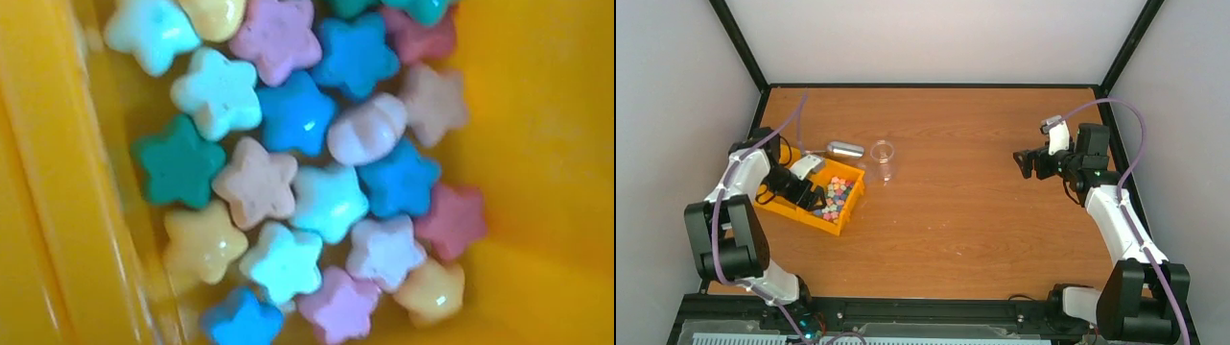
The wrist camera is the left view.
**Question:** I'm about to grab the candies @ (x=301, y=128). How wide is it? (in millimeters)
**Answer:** Roughly 21 mm.

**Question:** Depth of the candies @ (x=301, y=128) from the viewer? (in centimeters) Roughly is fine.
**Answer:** Roughly 14 cm.

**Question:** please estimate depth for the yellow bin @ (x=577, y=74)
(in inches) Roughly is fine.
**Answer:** Roughly 5 in.

